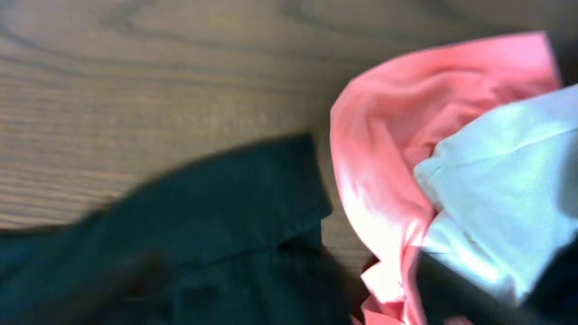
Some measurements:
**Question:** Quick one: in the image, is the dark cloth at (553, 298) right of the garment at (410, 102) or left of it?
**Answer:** right

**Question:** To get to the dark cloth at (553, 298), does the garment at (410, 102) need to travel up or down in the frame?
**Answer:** down

